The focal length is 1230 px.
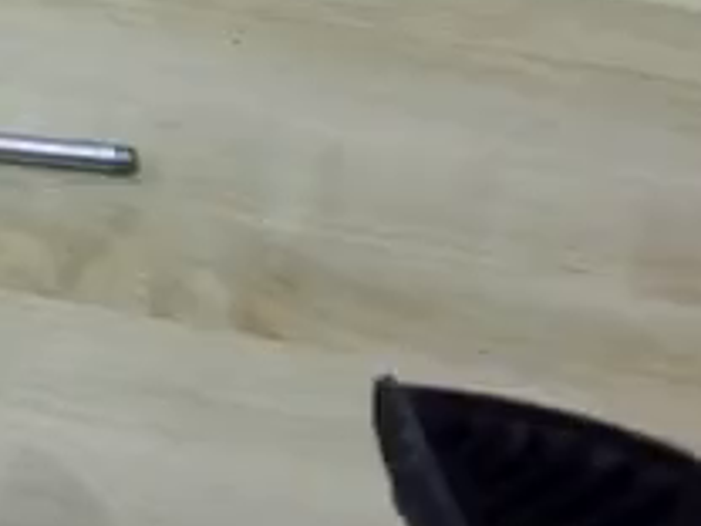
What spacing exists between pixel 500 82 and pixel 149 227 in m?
0.159

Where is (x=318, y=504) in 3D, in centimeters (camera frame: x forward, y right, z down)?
(45.4, -1.2, 8.8)

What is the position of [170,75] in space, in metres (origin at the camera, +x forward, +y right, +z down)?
(0.517, -0.076, -0.079)

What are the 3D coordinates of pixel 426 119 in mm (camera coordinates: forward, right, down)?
(525, 29, -59)

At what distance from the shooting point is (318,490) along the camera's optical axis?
1.496 feet

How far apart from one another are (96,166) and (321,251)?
9.7 cm

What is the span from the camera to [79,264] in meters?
0.477

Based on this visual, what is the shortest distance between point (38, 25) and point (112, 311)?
0.137 m

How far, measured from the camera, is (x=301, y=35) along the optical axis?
0.533m

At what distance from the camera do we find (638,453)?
0.156 meters

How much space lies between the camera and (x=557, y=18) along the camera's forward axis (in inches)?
21.81

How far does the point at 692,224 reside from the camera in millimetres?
522

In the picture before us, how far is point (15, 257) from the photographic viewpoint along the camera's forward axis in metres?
0.474

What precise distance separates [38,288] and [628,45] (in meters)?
0.267

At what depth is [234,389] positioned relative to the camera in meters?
0.466

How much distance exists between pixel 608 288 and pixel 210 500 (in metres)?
0.175

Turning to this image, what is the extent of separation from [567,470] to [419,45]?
0.401m

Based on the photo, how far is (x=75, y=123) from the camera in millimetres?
502
